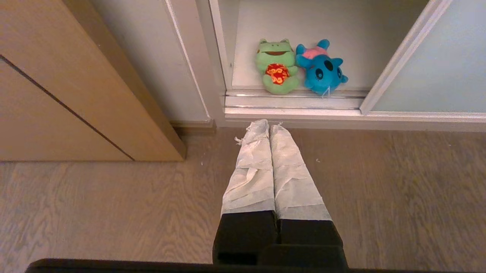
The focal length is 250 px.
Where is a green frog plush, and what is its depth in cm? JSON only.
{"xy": [275, 55], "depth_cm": 73.7}
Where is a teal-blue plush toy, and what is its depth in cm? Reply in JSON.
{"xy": [324, 77], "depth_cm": 69.1}
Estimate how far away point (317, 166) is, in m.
0.751
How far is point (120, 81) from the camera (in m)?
0.402
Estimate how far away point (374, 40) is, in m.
0.847
